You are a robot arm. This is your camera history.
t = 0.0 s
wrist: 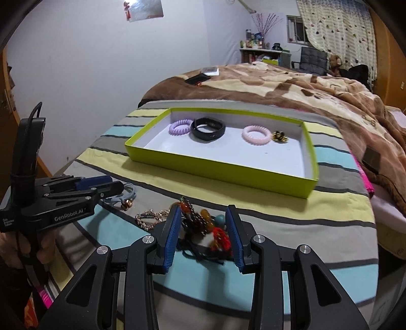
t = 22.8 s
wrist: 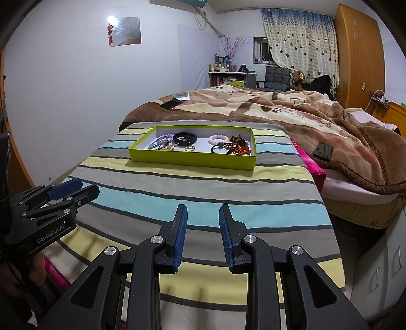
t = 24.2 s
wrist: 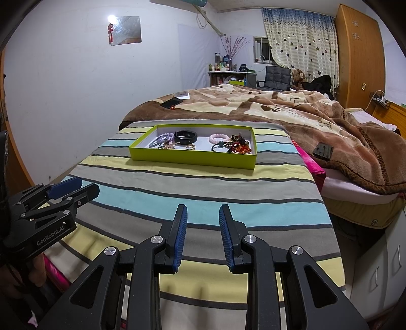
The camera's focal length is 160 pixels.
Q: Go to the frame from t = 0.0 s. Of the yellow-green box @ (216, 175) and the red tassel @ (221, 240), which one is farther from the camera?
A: It would be the yellow-green box.
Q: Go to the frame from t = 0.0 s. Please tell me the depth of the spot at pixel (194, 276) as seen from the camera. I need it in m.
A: I'd estimate 0.117 m.
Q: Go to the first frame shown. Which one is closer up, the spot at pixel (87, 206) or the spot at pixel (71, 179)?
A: That would be the spot at pixel (87, 206).
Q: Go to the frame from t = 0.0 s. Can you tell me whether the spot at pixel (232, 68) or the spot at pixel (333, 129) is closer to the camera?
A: The spot at pixel (333, 129), I think.
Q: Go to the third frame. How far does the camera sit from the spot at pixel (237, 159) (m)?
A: Looks like 0.285 m.
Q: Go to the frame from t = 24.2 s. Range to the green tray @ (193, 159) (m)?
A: 0.307 m or so.
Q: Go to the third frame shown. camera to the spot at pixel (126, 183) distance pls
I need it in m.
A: Looks like 0.277 m.
